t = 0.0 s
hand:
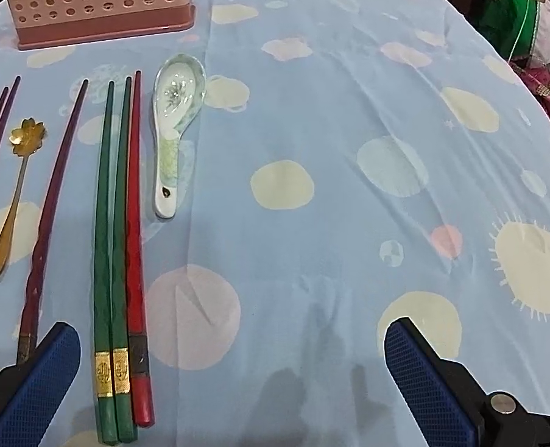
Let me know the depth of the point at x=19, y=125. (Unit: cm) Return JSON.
{"result_cm": 22.3}
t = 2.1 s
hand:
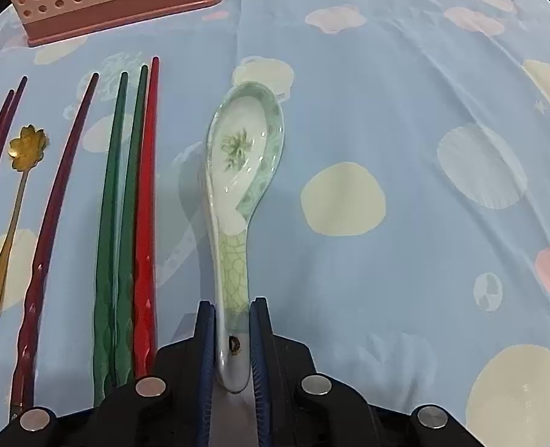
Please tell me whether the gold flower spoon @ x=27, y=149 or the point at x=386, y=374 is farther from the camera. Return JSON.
{"result": "gold flower spoon @ x=27, y=149"}
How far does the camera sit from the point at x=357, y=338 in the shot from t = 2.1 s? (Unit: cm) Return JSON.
{"result_cm": 11.8}
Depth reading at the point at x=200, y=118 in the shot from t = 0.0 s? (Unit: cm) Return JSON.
{"result_cm": 23.1}
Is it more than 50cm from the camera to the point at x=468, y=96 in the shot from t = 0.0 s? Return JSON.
{"result": false}
